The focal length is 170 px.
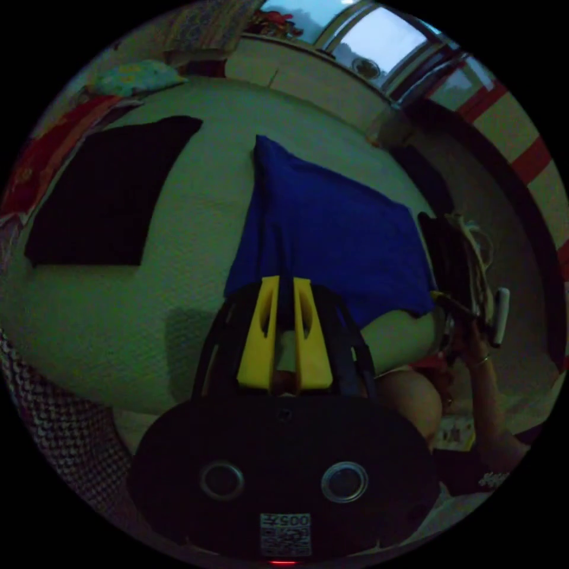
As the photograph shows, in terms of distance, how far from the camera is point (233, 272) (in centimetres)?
28.2

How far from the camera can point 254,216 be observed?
32.5 centimetres

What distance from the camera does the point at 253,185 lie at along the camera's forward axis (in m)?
0.35
